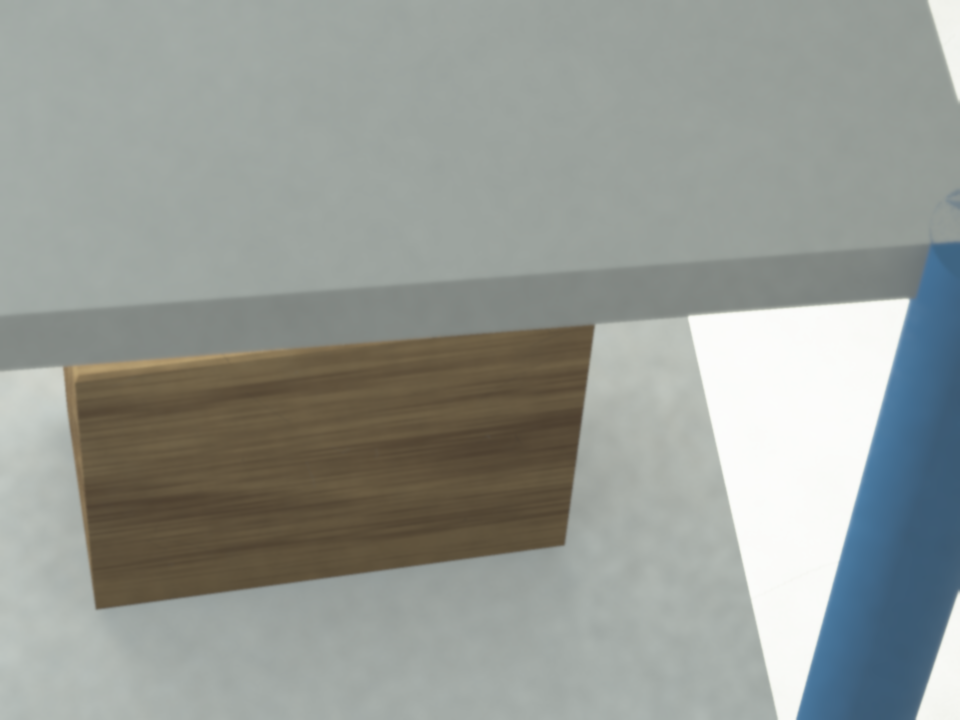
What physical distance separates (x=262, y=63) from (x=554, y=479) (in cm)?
16.8

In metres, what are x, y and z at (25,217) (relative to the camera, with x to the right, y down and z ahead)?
(-0.059, -0.019, 0.398)

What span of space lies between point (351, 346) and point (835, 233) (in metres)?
0.14

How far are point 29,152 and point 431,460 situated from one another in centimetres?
16.4

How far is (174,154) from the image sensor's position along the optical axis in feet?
1.33

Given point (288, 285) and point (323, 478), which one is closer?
point (288, 285)

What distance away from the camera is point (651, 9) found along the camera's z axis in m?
0.43

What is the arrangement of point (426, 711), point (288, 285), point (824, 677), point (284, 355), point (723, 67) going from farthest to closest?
point (426, 711) > point (284, 355) > point (824, 677) > point (723, 67) > point (288, 285)

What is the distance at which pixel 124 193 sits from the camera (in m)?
0.40

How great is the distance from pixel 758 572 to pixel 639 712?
46.7 cm

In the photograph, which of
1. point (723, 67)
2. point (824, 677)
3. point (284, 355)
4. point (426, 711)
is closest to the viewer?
point (723, 67)

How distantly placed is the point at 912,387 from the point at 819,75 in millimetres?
45

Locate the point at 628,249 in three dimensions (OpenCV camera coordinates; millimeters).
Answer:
(19, -14, 400)

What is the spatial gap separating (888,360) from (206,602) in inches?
21.55

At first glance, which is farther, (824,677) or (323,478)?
(323,478)

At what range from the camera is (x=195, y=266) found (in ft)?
1.29

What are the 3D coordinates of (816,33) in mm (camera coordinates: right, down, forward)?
(47, -45, 425)

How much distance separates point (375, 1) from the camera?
42.4 cm

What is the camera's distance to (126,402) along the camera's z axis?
1.709ft

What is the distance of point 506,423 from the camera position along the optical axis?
1.799ft

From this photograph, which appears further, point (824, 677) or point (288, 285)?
point (824, 677)

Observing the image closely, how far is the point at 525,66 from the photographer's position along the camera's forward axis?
418 millimetres

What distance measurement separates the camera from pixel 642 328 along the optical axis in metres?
0.62
